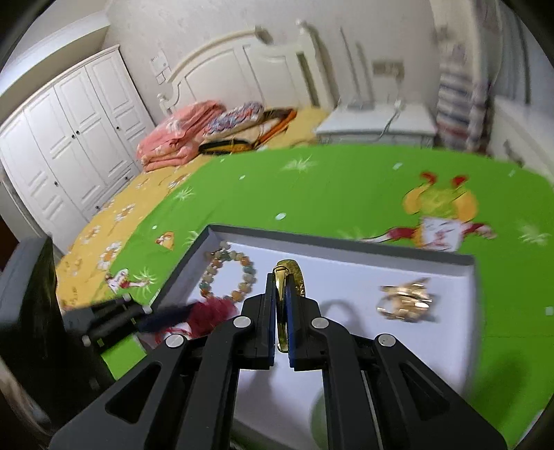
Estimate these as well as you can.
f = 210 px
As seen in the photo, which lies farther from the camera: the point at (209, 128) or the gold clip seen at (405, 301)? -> point at (209, 128)
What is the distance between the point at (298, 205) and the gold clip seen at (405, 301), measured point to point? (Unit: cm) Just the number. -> 18.0
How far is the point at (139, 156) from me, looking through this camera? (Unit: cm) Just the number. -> 143.4
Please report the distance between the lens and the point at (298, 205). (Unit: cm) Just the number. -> 27.9
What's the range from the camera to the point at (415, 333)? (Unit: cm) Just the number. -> 12.4
